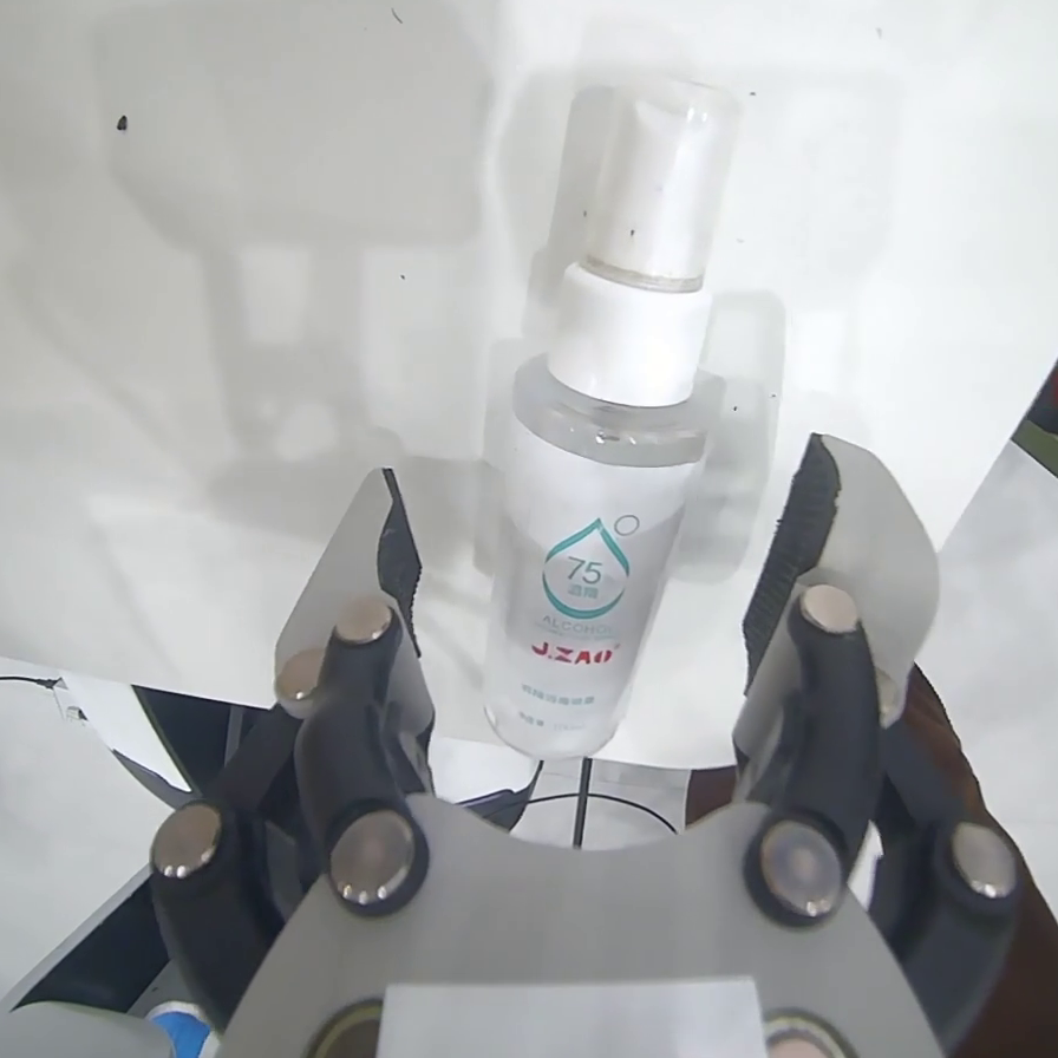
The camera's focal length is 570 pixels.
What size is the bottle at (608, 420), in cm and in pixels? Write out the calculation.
Physical size ≈ 13.4 cm
Opposite edges: (562, 756), (655, 83)
Apparent size = √((655 - 562)² + (756 - 83)²) = 679 px
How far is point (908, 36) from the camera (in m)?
0.090
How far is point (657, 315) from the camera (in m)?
0.094
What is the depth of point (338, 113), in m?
0.100
